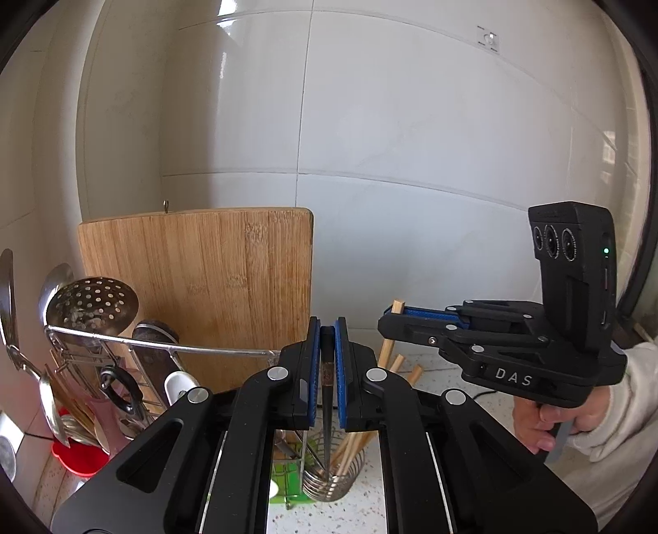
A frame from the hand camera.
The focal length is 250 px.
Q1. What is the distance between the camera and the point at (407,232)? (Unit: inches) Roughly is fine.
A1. 16 inches

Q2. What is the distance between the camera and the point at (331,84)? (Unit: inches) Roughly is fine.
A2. 12 inches

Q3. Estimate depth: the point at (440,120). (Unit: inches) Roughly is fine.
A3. 13 inches

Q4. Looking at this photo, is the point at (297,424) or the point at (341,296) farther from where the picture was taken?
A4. the point at (341,296)

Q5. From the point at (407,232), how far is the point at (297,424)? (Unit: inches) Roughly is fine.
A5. 15 inches

